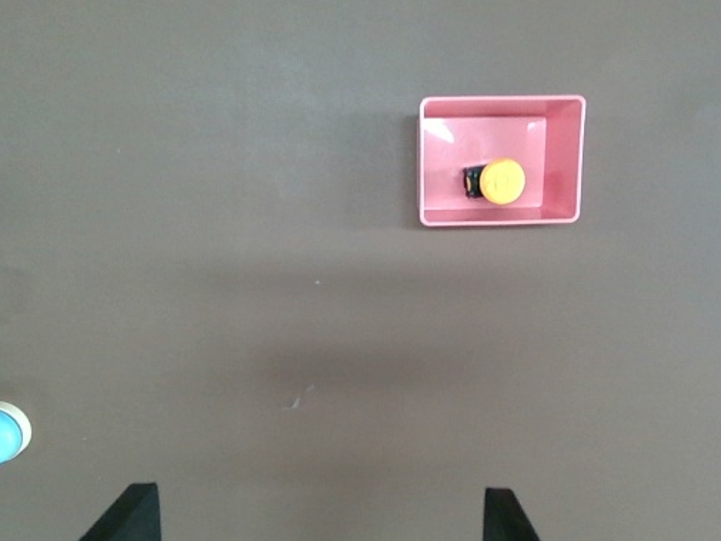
Question: Estimate, in the real 3D scene, the distance from the spot at x=160, y=209 to the spot at x=227, y=538.
a) 0.784 m
b) 0.374 m
Answer: b

Question: Guess how far the spot at x=631, y=216 is from the lens.
a) 1.456 m
b) 2.322 m
c) 0.912 m
d) 0.572 m
Answer: d

Question: Tell me if the spot at x=160, y=209 is beyond 0.4 m from the camera.
a) No
b) Yes
Answer: b

Question: For this image, determine the depth of the spot at x=698, y=421.
a) 0.420 m
b) 1.314 m
c) 0.899 m
d) 0.614 m
Answer: d

Question: how far away is the spot at x=681, y=26 from the camera in this shot
a) 0.140 m
b) 0.275 m
c) 0.542 m
Answer: c

Question: Guess how far the spot at x=227, y=538 is from the lens.
a) 1.110 m
b) 0.611 m
Answer: b

